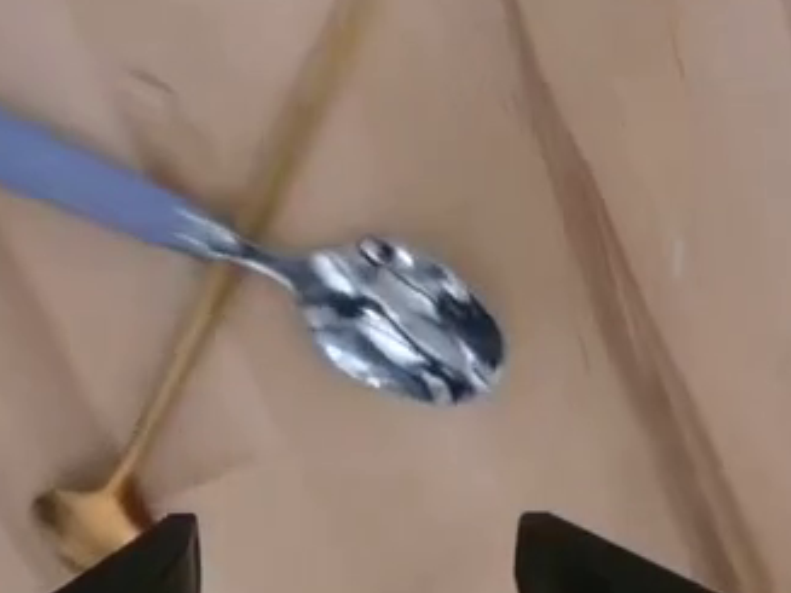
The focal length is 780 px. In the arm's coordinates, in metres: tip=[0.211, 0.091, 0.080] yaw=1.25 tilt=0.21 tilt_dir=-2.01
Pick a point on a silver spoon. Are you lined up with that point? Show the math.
Silver spoon: at (400, 318)
Spot straight below the gripper: (412, 361)
Offset right in the image ≈ -0.003 m
Offset up in the image ≈ 0.010 m
Image right, in the arm's axes = (cos(yaw), sin(yaw)) = (cos(1.25), sin(1.25)) = (0.315, 0.949)
Image up, in the arm's axes = (-sin(yaw), cos(yaw)) = (-0.949, 0.315)
Move = offset right × image right + offset up × image up = -0.003 × (0.315, 0.949) + 0.010 × (-0.949, 0.315) = (-0.010, 0.000) m
New position = tip + move = (0.211, 0.091) + (-0.010, 0.000) = (0.201, 0.091) m
Distance to move = √((-0.010)² + 0.000²) = 0.010 m
Lined up (within 0.02 m)? 0.010 < 0.02, so yes
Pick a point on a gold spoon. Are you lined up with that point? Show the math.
Gold spoon: at (211, 308)
Spot straight below the gripper: (412, 361)
Offset right in the image ≈ -0.051 m
Offset up in the image ≈ 0.011 m
Image right, in the arm's axes = (cos(yaw), sin(yaw)) = (cos(1.25), sin(1.25)) = (0.315, 0.949)
Image up, in the arm's axes = (-sin(yaw), cos(yaw)) = (-0.949, 0.315)
Move = offset right × image right + offset up × image up = -0.051 × (0.315, 0.949) + 0.011 × (-0.949, 0.315) = (-0.027, -0.045) m
New position = tip + move = (0.211, 0.091) + (-0.027, -0.045) = (0.184, 0.046) m
Distance to move = √((-0.027)² + (-0.045)²) = 0.052 m
Lined up (within 0.02 m)? 0.052 ≥ 0.02, so no
